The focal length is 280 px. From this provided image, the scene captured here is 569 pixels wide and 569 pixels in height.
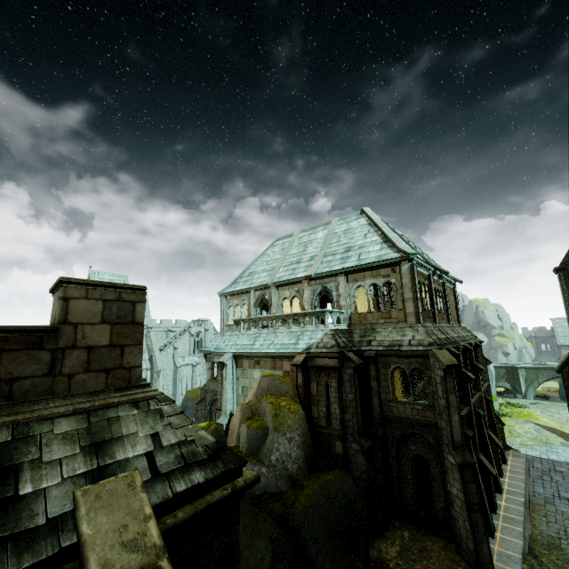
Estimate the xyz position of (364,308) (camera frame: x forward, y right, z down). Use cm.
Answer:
(3256, 921, 270)

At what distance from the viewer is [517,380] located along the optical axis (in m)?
41.8

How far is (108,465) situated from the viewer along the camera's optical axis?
13.6 ft

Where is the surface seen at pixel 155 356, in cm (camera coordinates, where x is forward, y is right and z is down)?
(4372, -1988, 1113)

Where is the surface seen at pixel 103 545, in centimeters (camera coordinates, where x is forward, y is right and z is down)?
(338, -215, 310)

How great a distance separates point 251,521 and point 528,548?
13415 millimetres

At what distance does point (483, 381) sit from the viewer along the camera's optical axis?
24297 mm

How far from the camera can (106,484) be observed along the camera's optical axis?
12.9ft

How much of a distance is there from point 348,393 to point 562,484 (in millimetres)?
16869

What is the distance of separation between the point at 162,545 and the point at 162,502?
571 millimetres

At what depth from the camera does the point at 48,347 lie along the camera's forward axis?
4.43m

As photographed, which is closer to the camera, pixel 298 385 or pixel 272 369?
pixel 298 385

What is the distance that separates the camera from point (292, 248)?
26906 mm

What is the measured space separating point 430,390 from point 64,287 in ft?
52.8

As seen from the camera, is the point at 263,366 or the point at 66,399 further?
the point at 263,366

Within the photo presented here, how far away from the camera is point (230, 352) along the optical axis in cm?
2152

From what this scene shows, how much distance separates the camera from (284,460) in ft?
43.1

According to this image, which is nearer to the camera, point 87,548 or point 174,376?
point 87,548

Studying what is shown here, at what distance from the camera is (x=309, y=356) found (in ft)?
55.8

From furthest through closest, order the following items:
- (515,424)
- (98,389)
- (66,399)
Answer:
(515,424), (98,389), (66,399)

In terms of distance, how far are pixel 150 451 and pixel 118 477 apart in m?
0.59

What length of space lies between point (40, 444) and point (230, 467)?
2887mm

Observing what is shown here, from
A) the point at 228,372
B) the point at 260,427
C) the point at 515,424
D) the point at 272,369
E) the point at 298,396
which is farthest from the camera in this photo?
the point at 515,424
